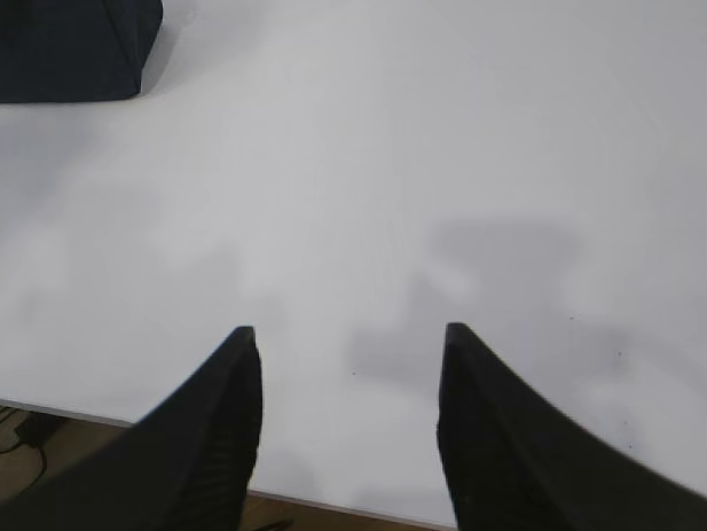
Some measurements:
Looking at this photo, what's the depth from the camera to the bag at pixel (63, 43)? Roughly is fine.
453 millimeters

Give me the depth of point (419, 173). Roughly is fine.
446 millimeters

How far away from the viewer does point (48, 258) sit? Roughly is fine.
420 millimeters

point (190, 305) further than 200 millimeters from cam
yes

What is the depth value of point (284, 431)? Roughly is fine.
345 millimeters

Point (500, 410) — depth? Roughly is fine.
85 millimeters

